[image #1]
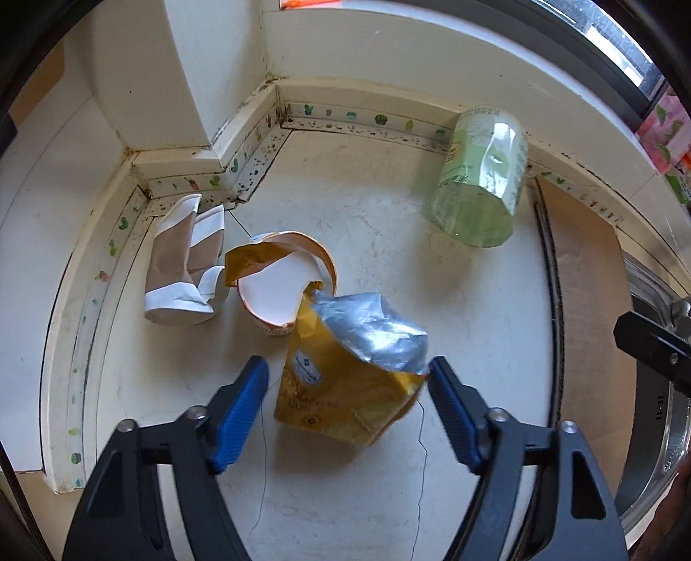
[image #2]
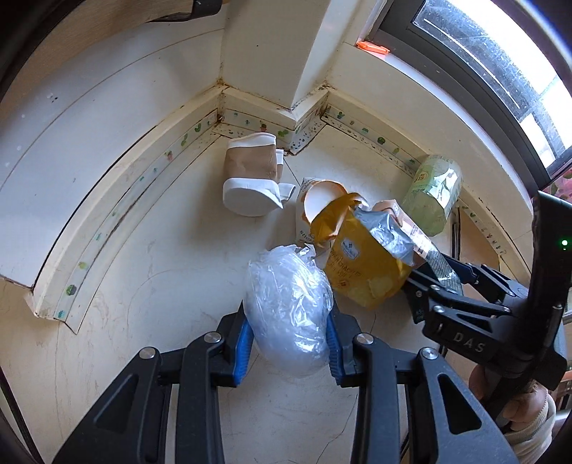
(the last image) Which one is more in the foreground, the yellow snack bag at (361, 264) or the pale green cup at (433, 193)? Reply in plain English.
The yellow snack bag, by the look of it.
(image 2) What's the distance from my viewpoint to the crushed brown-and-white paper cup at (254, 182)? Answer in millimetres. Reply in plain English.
Roughly 146 millimeters.
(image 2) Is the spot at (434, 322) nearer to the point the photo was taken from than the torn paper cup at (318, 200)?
yes
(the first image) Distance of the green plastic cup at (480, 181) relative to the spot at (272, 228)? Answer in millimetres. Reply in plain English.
About 130 millimeters apart.
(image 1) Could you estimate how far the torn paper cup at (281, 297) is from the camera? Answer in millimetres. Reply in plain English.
The torn paper cup at (281, 297) sits about 127 millimeters away.
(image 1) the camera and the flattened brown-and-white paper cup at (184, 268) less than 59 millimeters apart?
no
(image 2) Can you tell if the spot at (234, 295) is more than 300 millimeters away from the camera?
no
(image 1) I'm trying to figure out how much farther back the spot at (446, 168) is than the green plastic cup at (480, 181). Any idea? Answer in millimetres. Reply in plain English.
The gap is 22 millimeters.
